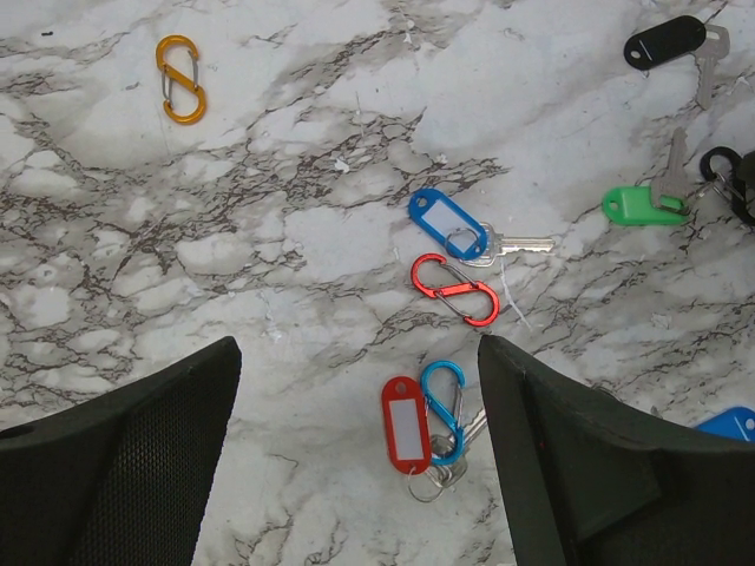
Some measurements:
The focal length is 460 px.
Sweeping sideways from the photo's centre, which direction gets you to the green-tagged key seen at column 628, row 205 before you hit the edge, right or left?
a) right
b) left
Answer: a
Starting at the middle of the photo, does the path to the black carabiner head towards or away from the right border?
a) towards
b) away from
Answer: a
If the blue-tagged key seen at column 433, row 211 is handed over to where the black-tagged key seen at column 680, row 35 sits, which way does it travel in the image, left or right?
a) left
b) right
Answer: b
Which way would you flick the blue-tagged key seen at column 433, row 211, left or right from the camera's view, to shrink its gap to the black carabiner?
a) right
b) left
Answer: a
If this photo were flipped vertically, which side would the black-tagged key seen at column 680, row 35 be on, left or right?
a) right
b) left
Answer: a
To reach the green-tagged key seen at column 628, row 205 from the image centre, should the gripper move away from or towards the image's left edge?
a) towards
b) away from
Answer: b
